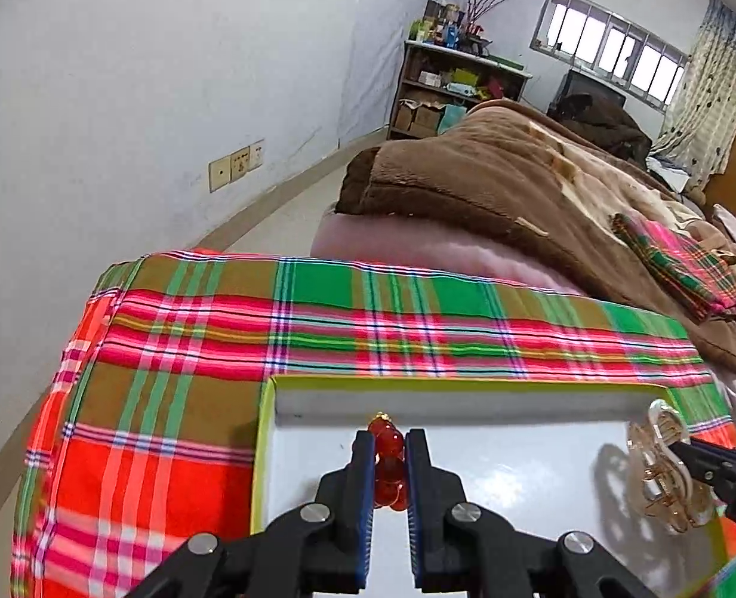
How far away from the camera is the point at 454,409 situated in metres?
0.19

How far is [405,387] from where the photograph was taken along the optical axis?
181mm

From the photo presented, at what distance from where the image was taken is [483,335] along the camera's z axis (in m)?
0.26

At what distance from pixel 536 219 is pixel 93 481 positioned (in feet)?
1.57

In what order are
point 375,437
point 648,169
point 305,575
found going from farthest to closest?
point 648,169, point 375,437, point 305,575

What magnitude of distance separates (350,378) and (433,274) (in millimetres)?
152

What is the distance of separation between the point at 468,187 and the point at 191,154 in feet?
2.45

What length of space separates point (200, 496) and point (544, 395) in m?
0.20

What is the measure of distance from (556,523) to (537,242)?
0.982ft

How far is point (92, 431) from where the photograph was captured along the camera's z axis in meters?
0.15

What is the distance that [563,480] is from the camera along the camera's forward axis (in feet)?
0.57

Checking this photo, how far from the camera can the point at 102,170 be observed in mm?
577

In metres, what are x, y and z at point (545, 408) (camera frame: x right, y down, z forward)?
(0.110, 0.066, 0.201)

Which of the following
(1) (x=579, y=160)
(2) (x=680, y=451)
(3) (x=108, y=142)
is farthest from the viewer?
(1) (x=579, y=160)

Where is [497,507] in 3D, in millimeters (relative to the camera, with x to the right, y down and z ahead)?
(68, 108, 161)

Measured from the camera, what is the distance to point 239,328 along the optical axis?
0.23 m

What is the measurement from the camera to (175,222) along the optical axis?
86.4 centimetres

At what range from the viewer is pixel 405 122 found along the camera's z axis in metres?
2.05

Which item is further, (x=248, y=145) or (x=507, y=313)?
(x=248, y=145)

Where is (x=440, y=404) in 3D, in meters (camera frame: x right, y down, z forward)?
(0.039, 0.057, 0.189)

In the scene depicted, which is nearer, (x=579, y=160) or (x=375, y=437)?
(x=375, y=437)

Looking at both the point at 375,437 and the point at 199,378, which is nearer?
the point at 375,437

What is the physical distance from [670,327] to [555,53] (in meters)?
2.38
